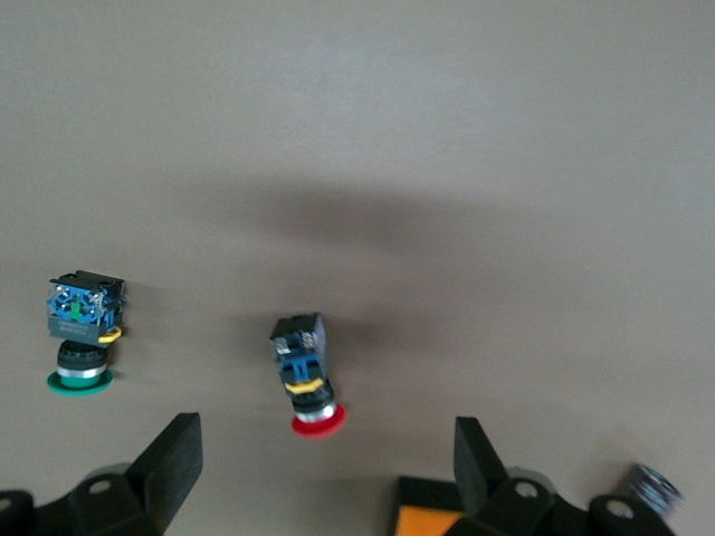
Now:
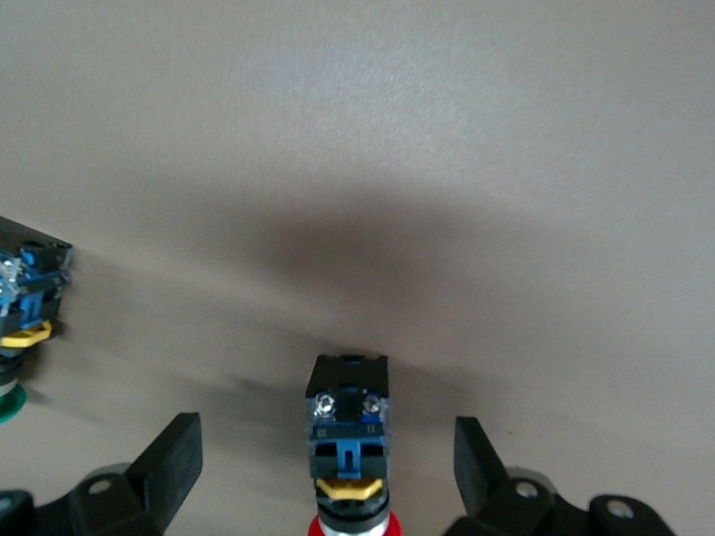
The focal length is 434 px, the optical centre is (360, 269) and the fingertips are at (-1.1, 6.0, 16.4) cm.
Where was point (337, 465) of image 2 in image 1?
[295, 374]
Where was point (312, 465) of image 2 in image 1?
[281, 376]
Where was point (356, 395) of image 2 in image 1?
[297, 335]
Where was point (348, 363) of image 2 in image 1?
[295, 320]
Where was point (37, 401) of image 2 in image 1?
[118, 377]
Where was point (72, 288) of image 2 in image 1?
[127, 305]
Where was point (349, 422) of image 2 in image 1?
[296, 350]
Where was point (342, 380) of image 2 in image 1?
[290, 328]
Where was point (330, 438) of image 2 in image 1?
[288, 360]
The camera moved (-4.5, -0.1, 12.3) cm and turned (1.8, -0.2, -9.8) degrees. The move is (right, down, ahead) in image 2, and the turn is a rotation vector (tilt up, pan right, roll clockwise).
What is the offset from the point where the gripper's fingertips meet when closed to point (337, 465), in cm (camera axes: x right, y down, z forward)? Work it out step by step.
In image 1: (295, 374)
Lens distortion: small
Corrected for the turn = (295, 374) rotated by (-1.8, 0.2, 9.8) degrees = (278, 376)
Shift in y = 376 − 465 = -89 px
Pixels from centre = 376 − 269 = 107 px
Depth = (focal length × move down − pixels from centre × move ahead) ÷ shift = (434 × (-0.1) − 107 × 12.3) ÷ (-89) = (-43.4 − 1316.1) ÷ (-89) = -1359.5 ÷ (-89) = 15.3 cm
Right of the camera = (x − centre x) × depth ÷ focal length = (337 − 360) × 15.3 ÷ 434 = -0.8 cm
Down from the camera = (y − centre y) × depth ÷ focal length = (465 − 269) × 15.3 ÷ 434 = 6.9 cm
Offset = (right, down, depth) − fingertips = (-0.8, 6.9, 15.3) − (-1.1, 6.0, 16.4) = (0.3, 0.9, -1.1) cm
Would the fingertips close on that exact spot? yes
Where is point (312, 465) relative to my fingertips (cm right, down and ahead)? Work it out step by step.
In image 1: (281, 376)
Lens distortion: small
Corrected for the turn = (281, 376) rotated by (-1.8, 0.2, 9.8) degrees = (264, 375)
Shift in y = 375 − 465 = -90 px
Pixels from centre = 375 − 269 = 106 px
Depth = (focal length × move down − pixels from centre × move ahead) ÷ shift = (434 × (-0.1) − 106 × 12.3) ÷ (-90) = (-43.4 − 1303.8) ÷ (-90) = -1347.2 ÷ (-90) = 15.0 cm
Right of the camera = (x − centre x) × depth ÷ focal length = (312 − 360) × 15.0 ÷ 434 = -1.7 cm
Down from the camera = (y − centre y) × depth ÷ focal length = (465 − 269) × 15.0 ÷ 434 = 6.8 cm
Offset = (right, down, depth) − fingertips = (-1.7, 6.8, 15.0) − (-1.1, 6.0, 16.4) = (-0.6, 0.8, -1.4) cm
Would the fingertips close on that exact spot? yes
